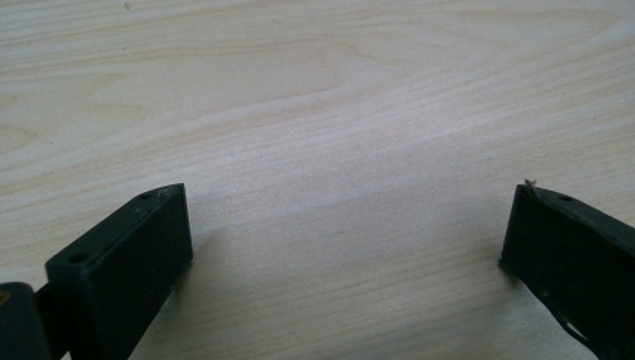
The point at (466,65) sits 5 inches from the camera.
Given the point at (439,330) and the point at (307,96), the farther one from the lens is the point at (307,96).
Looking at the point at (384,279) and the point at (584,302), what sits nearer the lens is the point at (584,302).
